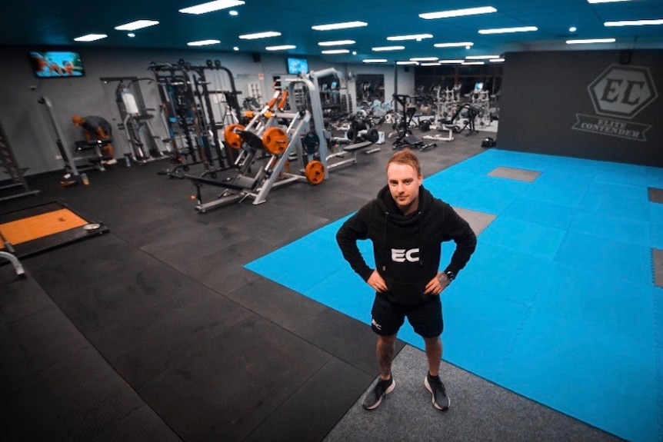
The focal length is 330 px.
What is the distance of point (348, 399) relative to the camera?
2023mm

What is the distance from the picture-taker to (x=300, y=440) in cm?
181

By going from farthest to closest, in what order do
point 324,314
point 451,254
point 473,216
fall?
point 473,216, point 451,254, point 324,314

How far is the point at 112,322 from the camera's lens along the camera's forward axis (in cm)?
289

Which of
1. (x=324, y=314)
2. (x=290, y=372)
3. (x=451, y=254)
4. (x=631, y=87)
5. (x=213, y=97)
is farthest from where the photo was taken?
(x=213, y=97)

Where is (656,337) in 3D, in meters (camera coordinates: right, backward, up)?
(2.40, -2.41, -0.86)

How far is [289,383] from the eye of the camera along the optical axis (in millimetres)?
2172

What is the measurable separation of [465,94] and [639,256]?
63.5ft

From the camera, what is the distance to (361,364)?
2281 mm

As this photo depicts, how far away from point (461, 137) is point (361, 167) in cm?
485

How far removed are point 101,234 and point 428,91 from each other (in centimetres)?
2131

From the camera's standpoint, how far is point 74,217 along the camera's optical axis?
5.44 m

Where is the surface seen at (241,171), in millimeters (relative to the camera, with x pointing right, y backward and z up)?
(-1706, -6176, 929)

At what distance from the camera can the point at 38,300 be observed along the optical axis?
3262 millimetres

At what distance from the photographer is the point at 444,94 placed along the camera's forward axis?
667 inches

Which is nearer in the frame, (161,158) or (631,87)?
(631,87)

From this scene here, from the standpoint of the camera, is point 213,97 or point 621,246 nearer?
point 621,246

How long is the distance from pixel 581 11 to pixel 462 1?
236cm

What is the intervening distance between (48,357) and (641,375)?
420cm

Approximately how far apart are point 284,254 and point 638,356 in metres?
3.20

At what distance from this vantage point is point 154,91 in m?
10.0

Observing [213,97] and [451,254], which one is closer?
[451,254]

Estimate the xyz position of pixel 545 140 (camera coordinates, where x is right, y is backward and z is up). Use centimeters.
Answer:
(528, -806, 199)
